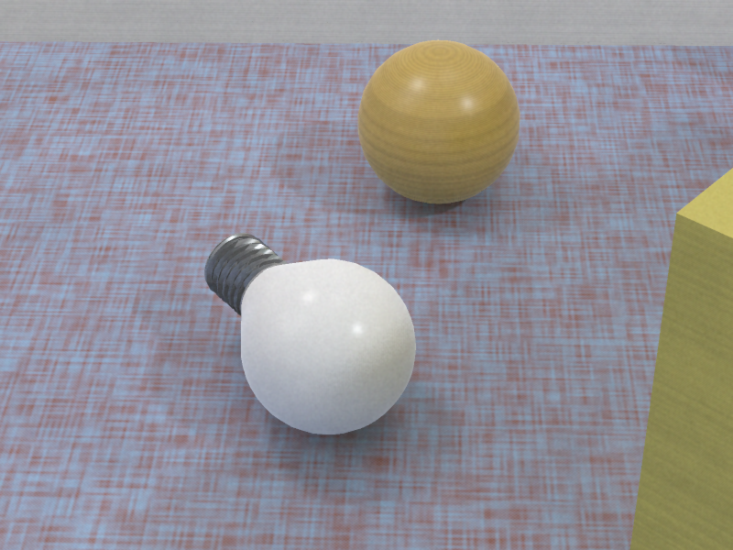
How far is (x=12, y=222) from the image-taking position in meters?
0.612

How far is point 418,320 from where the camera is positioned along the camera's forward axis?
1.828 ft

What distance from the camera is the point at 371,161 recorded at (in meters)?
0.597

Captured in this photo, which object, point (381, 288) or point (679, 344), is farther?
point (381, 288)

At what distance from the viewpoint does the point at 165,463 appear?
0.500 metres

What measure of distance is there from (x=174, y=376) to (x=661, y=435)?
228 mm

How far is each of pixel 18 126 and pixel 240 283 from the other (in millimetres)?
203

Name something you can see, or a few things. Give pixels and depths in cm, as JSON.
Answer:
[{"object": "bulb", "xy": [315, 335], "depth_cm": 47.2}]

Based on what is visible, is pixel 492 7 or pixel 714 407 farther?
pixel 492 7

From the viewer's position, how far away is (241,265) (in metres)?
0.522

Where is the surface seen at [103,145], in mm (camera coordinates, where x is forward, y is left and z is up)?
(657, 118, 58)

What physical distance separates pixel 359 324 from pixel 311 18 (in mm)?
602

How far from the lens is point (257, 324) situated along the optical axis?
483 mm

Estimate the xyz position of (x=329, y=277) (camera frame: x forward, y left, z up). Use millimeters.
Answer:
(483, 12, -1)

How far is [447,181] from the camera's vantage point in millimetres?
584

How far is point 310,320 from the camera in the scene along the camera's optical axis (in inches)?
18.63

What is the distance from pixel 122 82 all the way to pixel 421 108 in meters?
0.189

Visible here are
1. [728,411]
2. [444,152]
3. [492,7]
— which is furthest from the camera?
[492,7]
